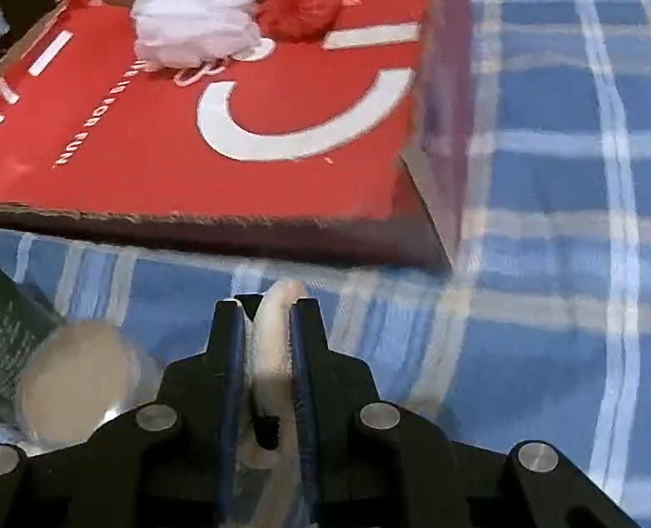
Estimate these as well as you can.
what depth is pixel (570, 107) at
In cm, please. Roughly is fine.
23 centimetres.
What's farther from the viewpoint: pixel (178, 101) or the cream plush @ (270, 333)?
Pixel (178, 101).
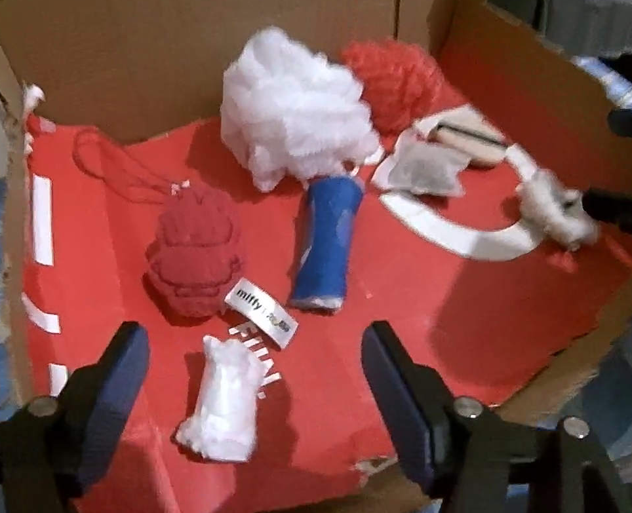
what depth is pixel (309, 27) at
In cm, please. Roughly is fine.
25 centimetres.
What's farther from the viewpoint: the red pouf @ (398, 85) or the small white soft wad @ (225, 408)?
The red pouf.
